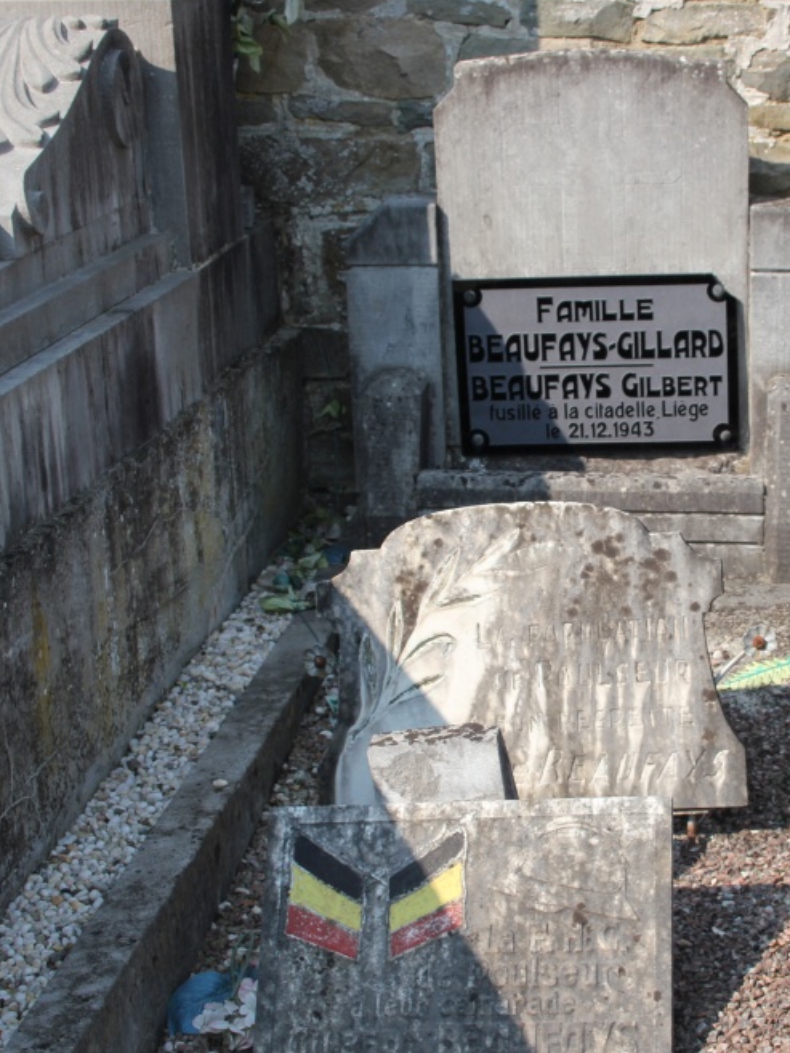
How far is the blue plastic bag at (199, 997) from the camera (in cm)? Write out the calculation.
Edge pixels: (228, 972), (172, 1034)
Real span ≈ 18.0 cm
Span in the image = √((228 − 172)² + (1034 − 972)²) = 84 px
Focal length ≈ 1770 px
Depth = focal length × real span / span in the image = 1770 × 18.0 / 84 = 379.3 cm
